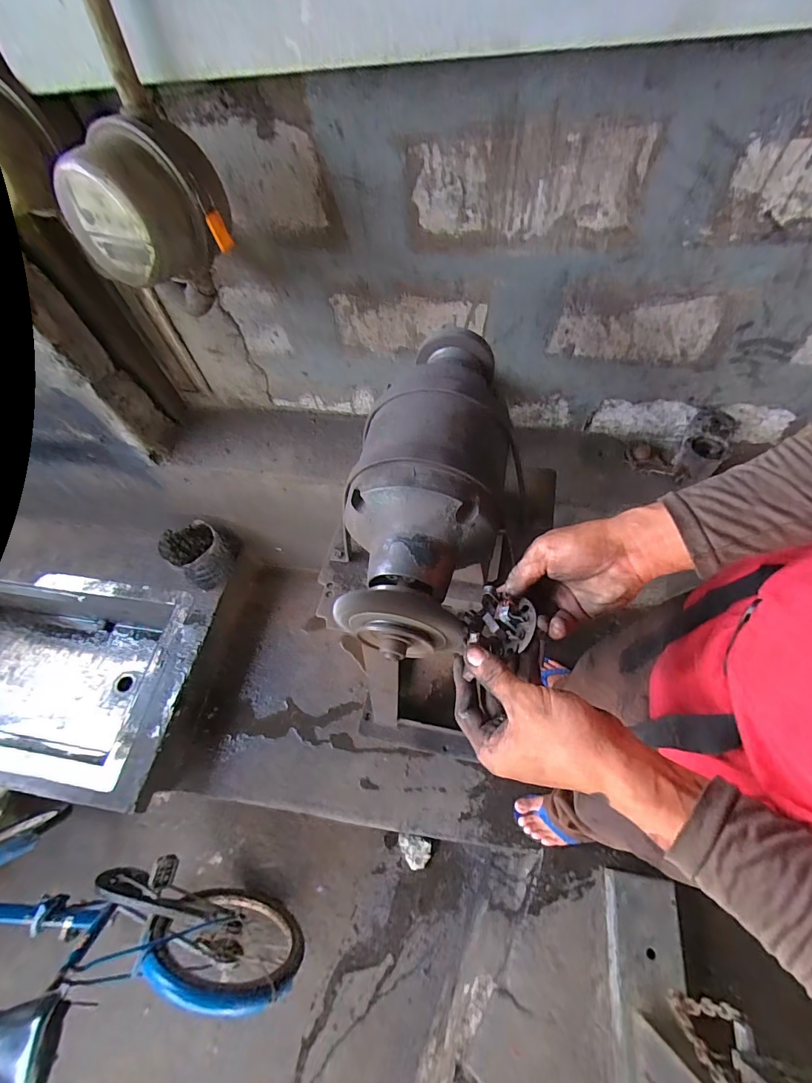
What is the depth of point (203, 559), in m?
1.240
